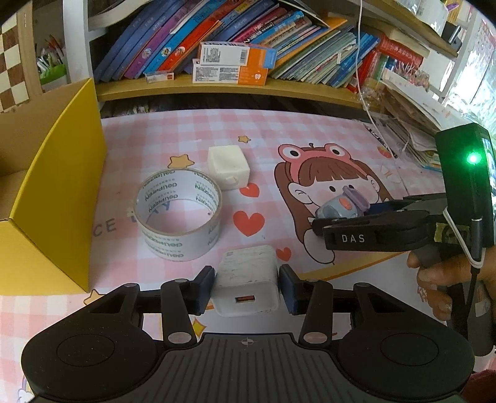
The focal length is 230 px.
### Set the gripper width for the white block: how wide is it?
I'd estimate 4.8 centimetres.

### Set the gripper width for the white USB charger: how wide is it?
I'd estimate 3.5 centimetres.

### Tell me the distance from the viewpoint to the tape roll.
It's roughly 18.4 centimetres from the lens.

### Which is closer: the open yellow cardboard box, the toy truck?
The open yellow cardboard box is in front.

